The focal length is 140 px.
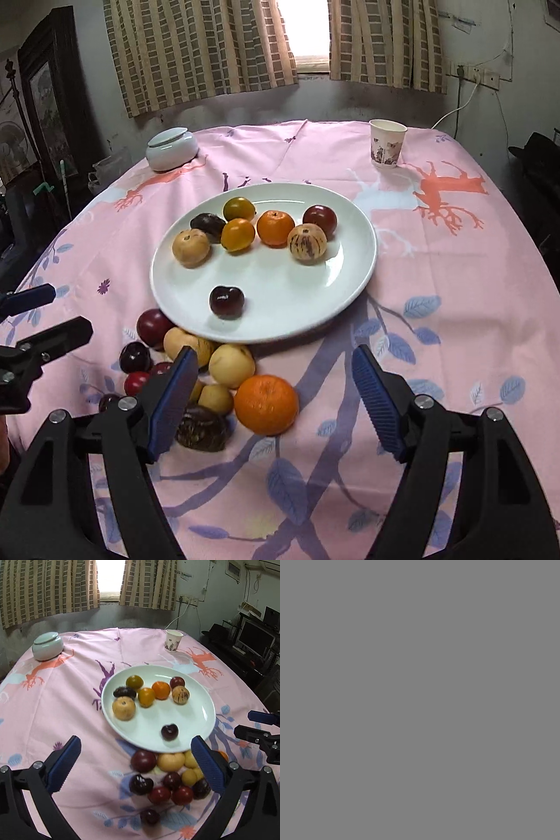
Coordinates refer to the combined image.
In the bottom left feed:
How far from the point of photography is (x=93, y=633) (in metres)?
0.612

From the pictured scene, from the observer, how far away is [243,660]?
2.765 ft

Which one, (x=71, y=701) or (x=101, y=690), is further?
(x=101, y=690)

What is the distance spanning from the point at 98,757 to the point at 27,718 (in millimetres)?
202

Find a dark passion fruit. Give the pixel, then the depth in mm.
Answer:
(124, 692), 285 mm

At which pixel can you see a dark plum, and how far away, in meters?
(169, 732), 0.239 meters

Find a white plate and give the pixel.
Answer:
(198, 716)

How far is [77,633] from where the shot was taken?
1.988ft

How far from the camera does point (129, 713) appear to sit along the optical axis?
261 millimetres

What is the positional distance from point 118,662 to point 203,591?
129.5 centimetres

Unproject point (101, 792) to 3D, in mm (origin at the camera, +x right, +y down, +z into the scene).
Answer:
(-58, 145, 175)

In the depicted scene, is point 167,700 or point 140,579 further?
point 140,579

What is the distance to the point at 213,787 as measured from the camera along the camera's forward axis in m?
0.067

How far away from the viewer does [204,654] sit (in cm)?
53.8

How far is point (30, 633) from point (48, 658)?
860 mm

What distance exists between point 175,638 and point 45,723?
51.2 centimetres

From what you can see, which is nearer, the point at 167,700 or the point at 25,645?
the point at 167,700

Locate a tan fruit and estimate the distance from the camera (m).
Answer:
(123, 708), 0.258 m

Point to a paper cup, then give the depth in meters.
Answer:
[172,640], 0.498 meters

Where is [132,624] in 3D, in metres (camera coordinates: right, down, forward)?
(-0.061, -0.673, 1.098)

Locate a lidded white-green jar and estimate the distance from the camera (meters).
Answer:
(47,645), 0.398 meters

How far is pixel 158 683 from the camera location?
0.317m

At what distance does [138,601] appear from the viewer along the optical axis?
0.863 m
